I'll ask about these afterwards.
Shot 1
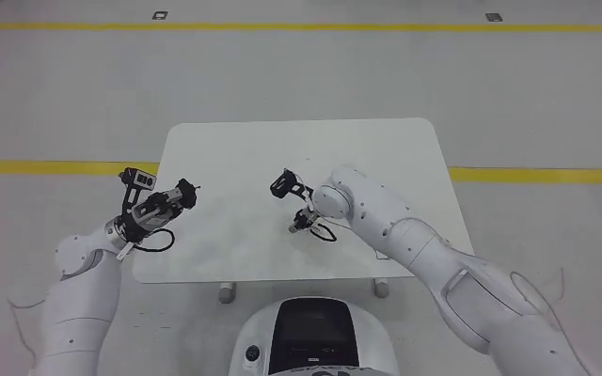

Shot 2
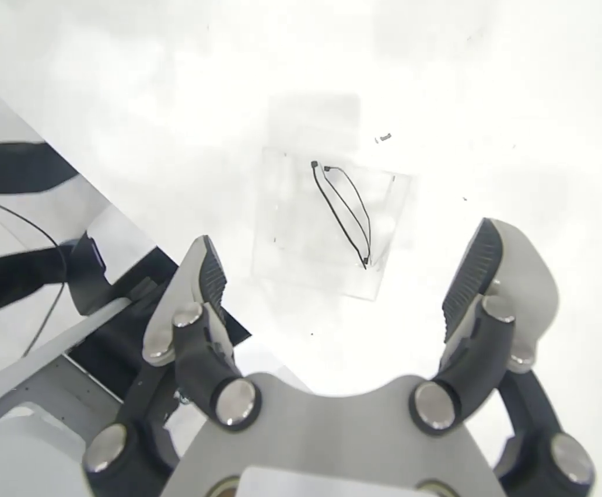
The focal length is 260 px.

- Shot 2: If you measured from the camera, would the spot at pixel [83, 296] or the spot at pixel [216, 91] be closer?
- I'd say the spot at pixel [216, 91].
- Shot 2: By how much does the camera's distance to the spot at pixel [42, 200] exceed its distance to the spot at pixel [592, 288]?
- About 0.947m.
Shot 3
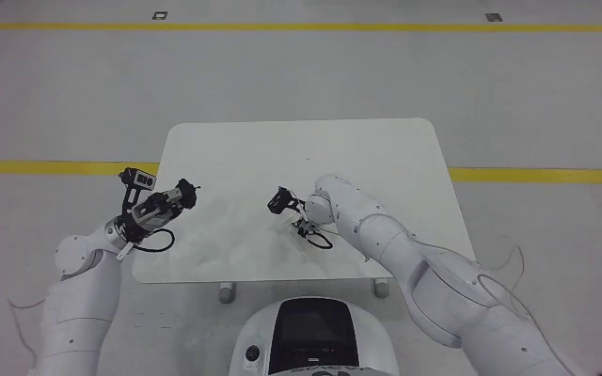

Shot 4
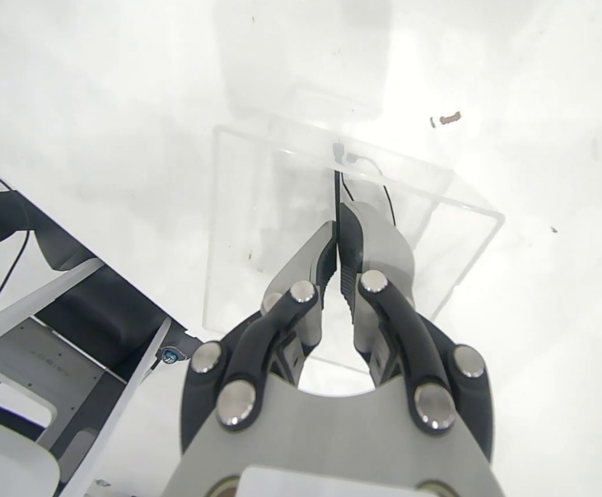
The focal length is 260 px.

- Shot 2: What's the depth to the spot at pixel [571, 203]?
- 0.162m or so.
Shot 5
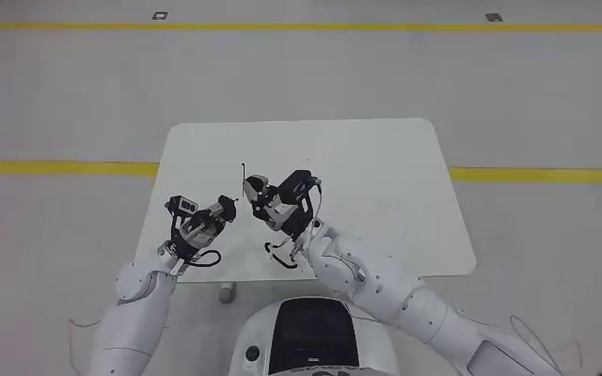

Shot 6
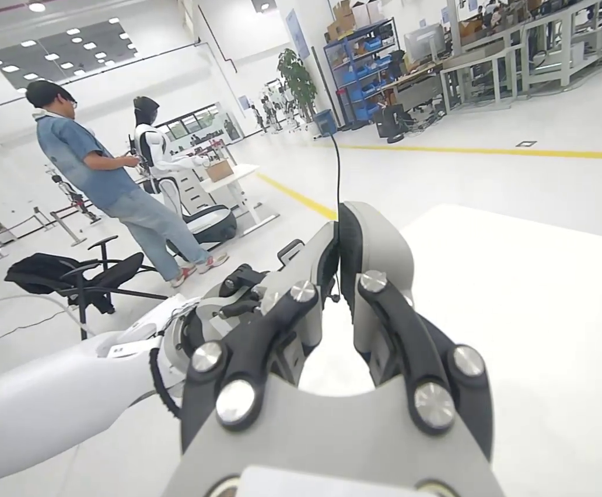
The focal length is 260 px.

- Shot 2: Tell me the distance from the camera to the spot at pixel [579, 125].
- Roughly 0.141m.
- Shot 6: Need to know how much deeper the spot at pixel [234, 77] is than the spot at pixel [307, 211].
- 3.306m more distance.
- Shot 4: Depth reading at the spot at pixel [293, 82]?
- Roughly 0.101m.
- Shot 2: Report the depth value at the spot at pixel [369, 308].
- The depth is 0.236m.
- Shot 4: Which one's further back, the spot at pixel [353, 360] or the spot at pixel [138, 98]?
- Farther: the spot at pixel [353, 360]
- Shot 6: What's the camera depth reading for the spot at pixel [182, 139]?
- Approximately 6.044m.
